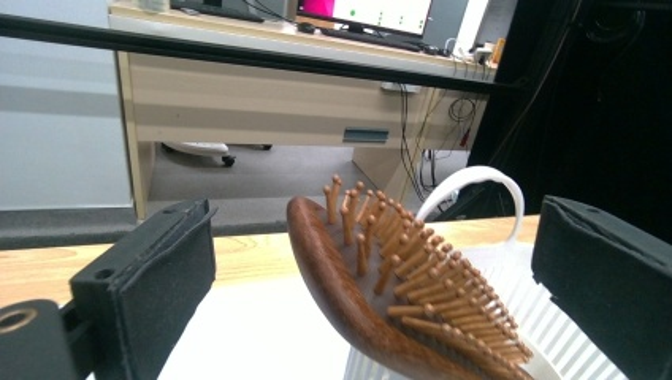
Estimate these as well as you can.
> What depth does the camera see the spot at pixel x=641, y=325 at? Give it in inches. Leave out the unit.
2.6
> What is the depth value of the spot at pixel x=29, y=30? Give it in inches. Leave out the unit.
27.6
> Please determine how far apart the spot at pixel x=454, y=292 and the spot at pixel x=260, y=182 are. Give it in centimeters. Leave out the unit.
165.2
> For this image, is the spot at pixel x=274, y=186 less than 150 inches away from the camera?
yes
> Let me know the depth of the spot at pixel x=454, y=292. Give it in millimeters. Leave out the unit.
110
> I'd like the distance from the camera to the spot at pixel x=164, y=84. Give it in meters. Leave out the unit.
1.115
